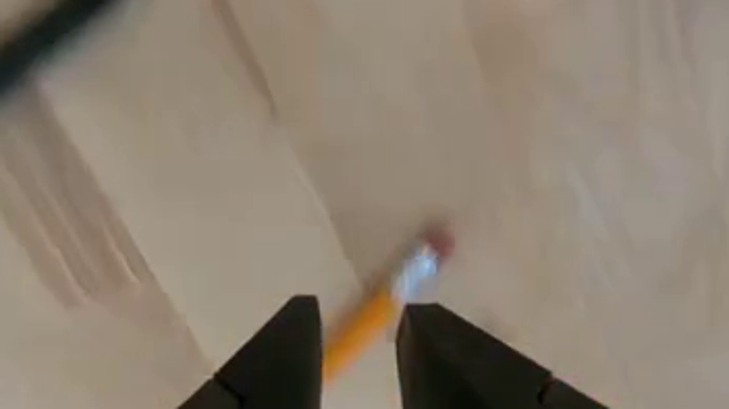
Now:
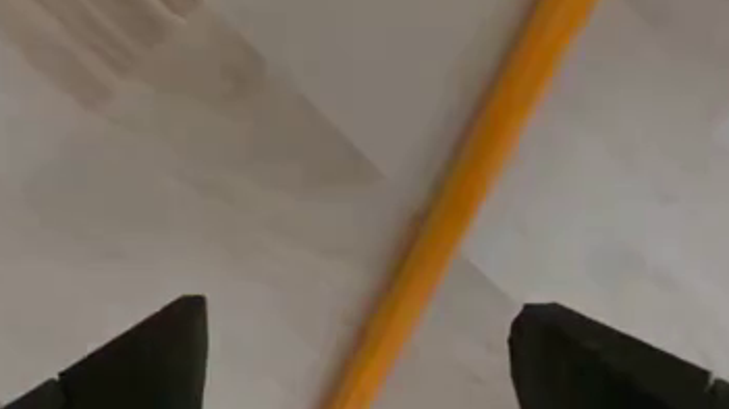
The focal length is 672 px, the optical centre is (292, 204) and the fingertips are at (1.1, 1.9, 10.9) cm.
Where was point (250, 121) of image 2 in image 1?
[163, 351]
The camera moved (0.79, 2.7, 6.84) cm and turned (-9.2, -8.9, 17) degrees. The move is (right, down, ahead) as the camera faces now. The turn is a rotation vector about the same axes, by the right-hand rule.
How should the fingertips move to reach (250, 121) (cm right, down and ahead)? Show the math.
Match in image 1: (163, 351)
Lens distortion: small
Corrected for the turn = (163, 351) rotated by (9.2, 8.9, -17) degrees = (300, 256)
Shift in y = 256 - 121 = 135 px
Pixels from centre = 256 - 204 = 52 px
Depth = (focal length * move down - pixels from centre * move ahead) / shift = (672 * 2.7 - 52 * 6.84) / 135 = (1814.4 - 355.68) / 135 = 1458.72 / 135 = 10.8 cm
Right of the camera = (x - centre x) * depth / focal length = (250 - 292) * 10.8 / 672 = -0.7 cm
Down from the camera = (y - centre y) * depth / focal length = (121 - 204) * 10.8 / 672 = -1.3 cm
From the fingertips = (right, down, depth) - fingertips = (-0.7, -1.3, 10.8) - (1.1, 1.9, 10.9) = (-1.8, -3.2, -0.1) cm
Would the fingertips close on that exact spot? no
